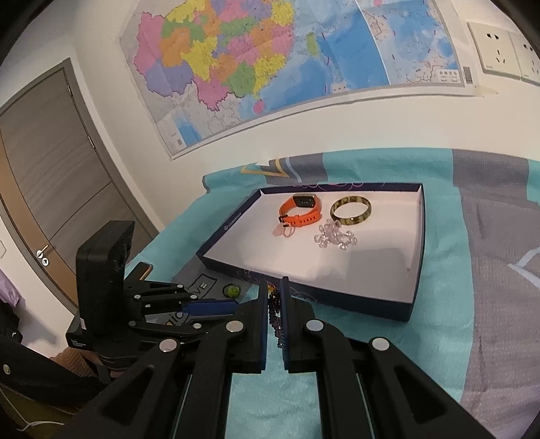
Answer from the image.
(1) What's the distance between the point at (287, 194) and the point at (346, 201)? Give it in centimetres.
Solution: 11.3
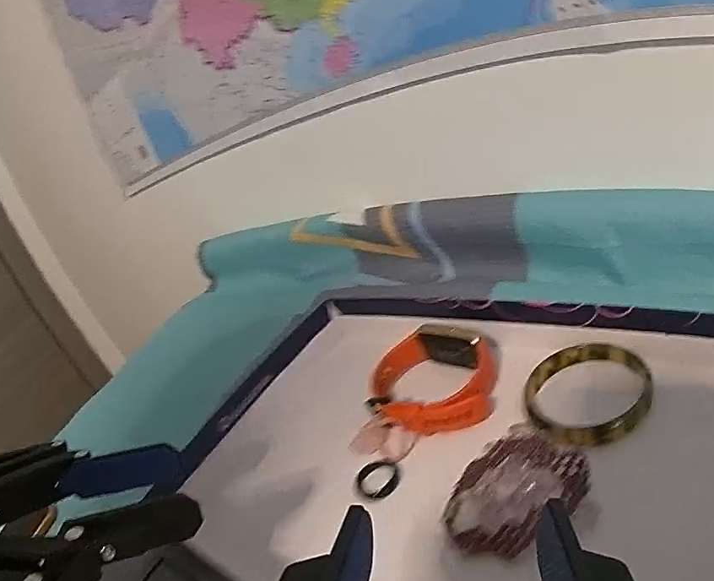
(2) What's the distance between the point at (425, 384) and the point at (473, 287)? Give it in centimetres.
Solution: 9.3
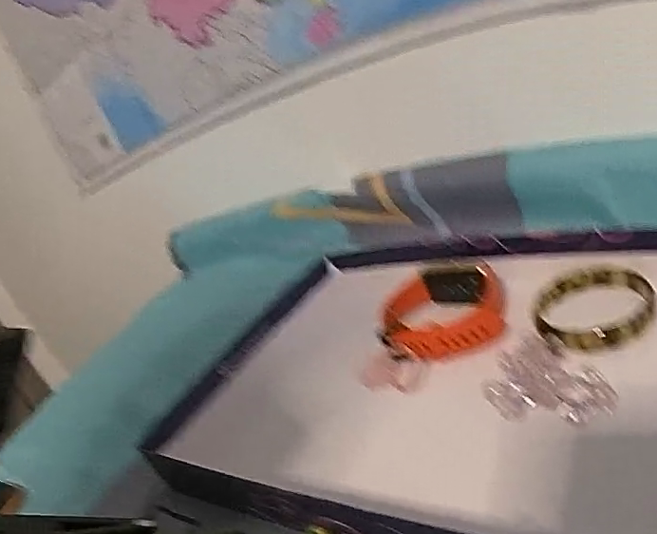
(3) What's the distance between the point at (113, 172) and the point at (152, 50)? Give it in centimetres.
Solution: 22.1
